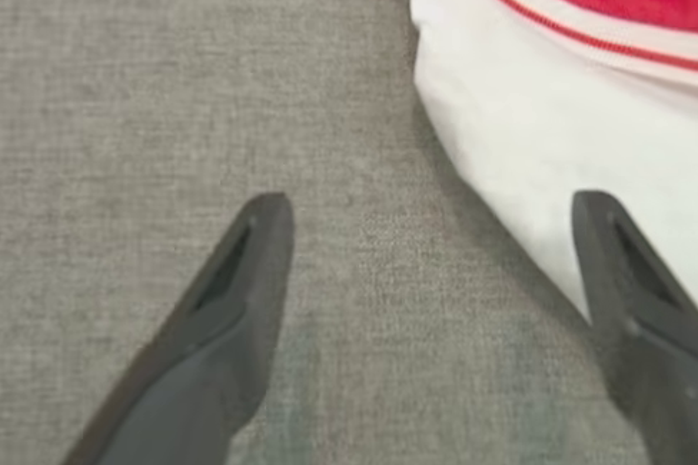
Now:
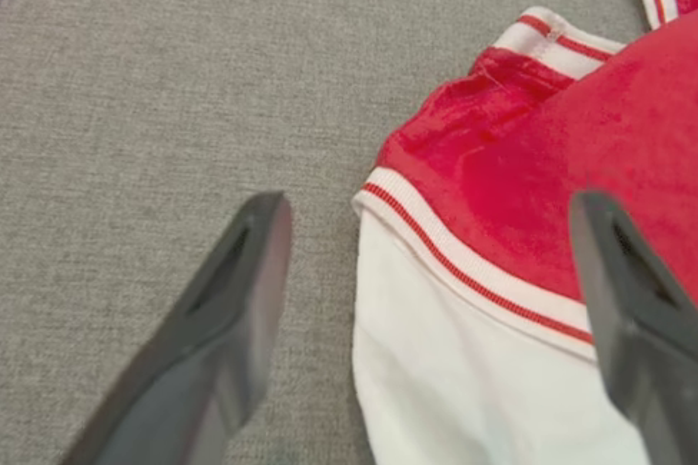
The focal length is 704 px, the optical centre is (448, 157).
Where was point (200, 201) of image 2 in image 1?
[152, 70]
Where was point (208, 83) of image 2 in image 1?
out of view
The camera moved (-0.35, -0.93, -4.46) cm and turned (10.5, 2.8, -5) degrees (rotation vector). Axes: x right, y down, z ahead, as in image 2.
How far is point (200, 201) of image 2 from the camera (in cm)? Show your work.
Match in image 1: (152, 70)
Lens distortion: small
With the camera's turn undone = (152, 70) rotated by (-10.5, -2.8, 5) degrees = (117, 172)
Parallax in x = 117 - 200 = -83 px
Pixels from centre = 117 - 448 = -331 px
Depth = (focal length × move right - pixels from centre × move ahead) / parallax = (704 × (-0.35) - (-331) × (-4.46)) / (-83) = (-246.4 - 1476.26) / (-83) = -1722.66 / (-83) = 20.8 cm
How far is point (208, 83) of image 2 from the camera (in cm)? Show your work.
Match in image 1: out of view, so can't triangulate
Depth ≈ 23.1 cm
